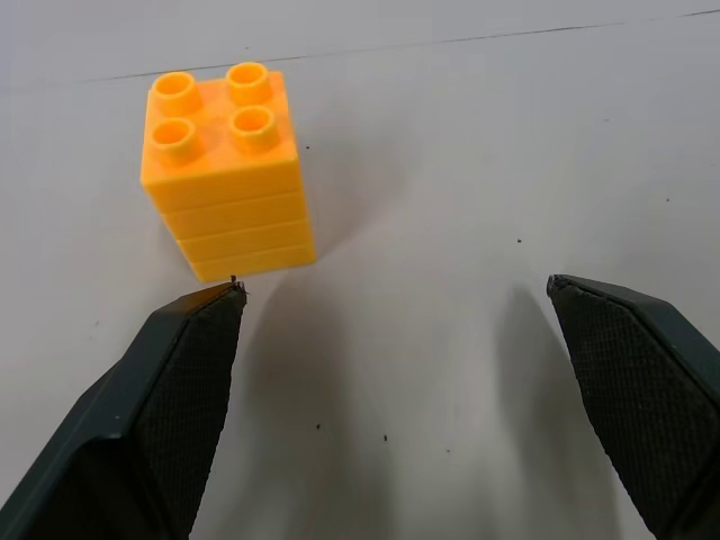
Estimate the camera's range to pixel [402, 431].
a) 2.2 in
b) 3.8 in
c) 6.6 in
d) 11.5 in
b
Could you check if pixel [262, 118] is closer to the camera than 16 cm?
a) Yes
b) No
a
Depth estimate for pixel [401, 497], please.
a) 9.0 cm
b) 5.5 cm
a
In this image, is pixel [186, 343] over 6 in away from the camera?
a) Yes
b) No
b
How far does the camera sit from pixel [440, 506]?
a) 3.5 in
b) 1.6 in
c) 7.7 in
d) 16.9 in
a
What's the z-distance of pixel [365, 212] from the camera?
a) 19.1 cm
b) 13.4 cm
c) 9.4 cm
b
